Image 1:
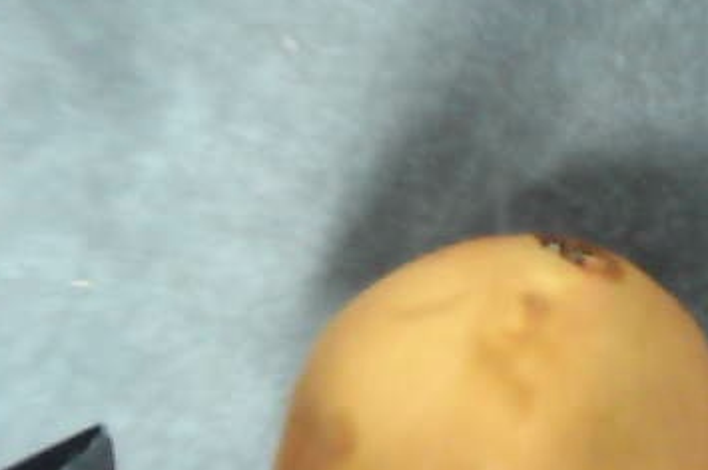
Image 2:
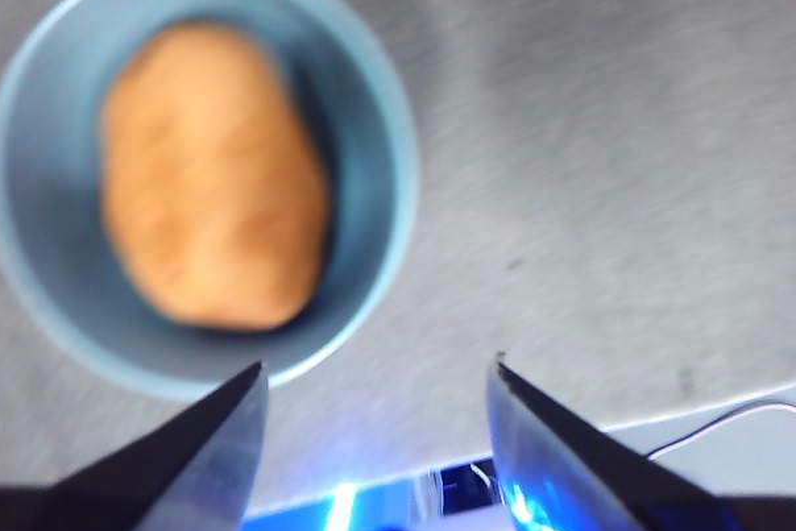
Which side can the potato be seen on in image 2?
left
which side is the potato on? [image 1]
right
